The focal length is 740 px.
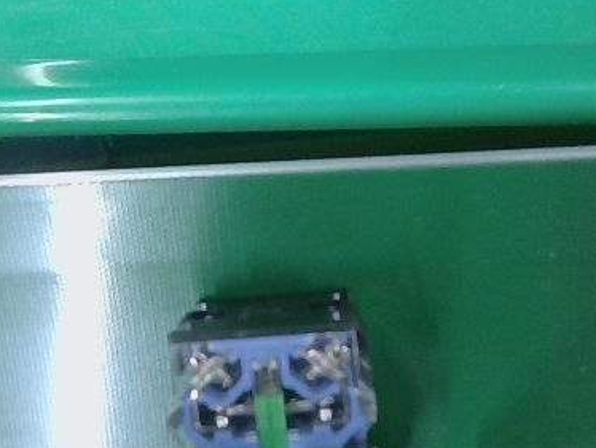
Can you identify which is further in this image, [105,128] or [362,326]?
[105,128]

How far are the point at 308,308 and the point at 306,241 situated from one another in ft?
0.047

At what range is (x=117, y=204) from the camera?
5.89 inches

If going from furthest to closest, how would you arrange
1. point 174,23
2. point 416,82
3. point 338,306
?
point 174,23 > point 416,82 > point 338,306

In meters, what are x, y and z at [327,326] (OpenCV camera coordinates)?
(0.005, 0.019, 0.134)

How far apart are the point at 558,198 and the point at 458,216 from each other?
0.019 meters

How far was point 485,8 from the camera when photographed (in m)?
0.207

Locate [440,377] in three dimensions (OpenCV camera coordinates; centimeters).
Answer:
(2.9, 3.1, 15.0)

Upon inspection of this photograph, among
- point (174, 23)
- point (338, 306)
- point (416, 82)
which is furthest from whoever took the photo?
point (174, 23)

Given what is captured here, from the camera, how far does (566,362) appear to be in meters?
0.149

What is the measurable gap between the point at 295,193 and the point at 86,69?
0.092 metres

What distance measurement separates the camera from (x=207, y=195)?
0.486ft

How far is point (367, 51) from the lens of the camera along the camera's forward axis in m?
0.209

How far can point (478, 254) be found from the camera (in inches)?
5.79

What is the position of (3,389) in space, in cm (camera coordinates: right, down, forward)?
(-6.3, 3.5, 15.5)

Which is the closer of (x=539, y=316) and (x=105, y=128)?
(x=539, y=316)

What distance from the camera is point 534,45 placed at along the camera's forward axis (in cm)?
20.7

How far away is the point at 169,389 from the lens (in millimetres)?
153

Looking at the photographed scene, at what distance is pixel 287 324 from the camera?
5.37 inches

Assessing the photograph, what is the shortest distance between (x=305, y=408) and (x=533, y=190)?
0.061 meters

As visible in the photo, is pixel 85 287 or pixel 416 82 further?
pixel 416 82

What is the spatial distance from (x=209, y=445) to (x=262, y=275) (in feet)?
0.117
